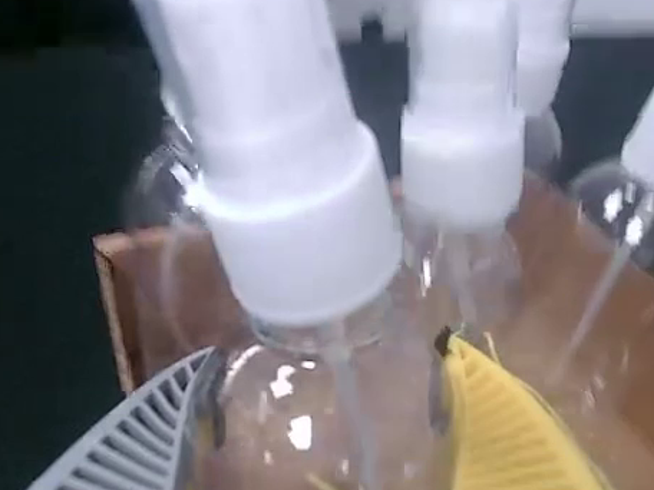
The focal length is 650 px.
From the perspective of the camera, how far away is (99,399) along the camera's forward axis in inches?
8.16

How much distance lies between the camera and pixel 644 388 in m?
0.21

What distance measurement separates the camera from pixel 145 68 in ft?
1.13

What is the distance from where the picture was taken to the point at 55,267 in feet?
0.79

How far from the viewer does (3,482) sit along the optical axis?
0.609 feet

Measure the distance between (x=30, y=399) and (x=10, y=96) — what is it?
0.561 feet

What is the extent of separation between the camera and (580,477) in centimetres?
8.9

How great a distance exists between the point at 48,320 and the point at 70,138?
102 millimetres

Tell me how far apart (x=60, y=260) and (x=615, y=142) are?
10.56 inches

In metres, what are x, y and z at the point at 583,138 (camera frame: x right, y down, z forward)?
(0.129, -0.054, 0.332)

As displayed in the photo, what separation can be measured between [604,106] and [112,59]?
0.27 m

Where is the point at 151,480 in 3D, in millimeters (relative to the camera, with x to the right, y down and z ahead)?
(-24, 33, 91)

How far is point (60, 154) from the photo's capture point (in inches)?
11.22

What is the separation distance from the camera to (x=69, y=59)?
0.34 m

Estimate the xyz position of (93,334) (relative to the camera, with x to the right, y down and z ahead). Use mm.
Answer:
(-80, 31, 224)

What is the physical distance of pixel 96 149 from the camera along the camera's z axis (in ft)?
0.95
